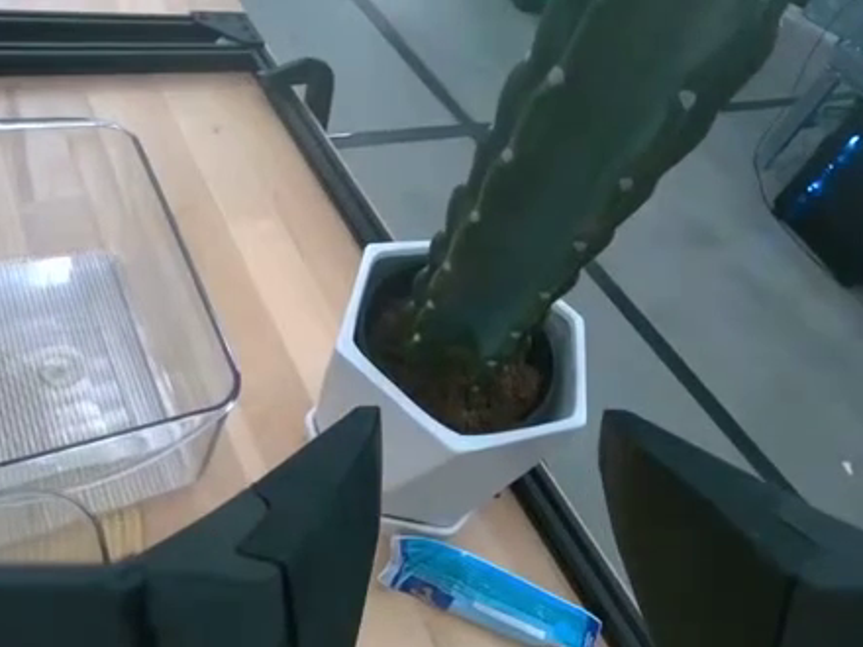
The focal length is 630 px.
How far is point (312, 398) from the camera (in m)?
0.440
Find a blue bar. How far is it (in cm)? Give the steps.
Pixel: (487, 597)
Edges: (390, 553), (594, 640)
Size in pixels = √((594 − 390)² + (640 − 553)²) = 222 px
Physical size ≈ 13.1 cm
Depth = focal length × physical size ÷ size in pixels = 630 × 13.1 ÷ 222 = 37.2 cm
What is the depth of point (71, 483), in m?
0.264
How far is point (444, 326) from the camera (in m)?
0.290
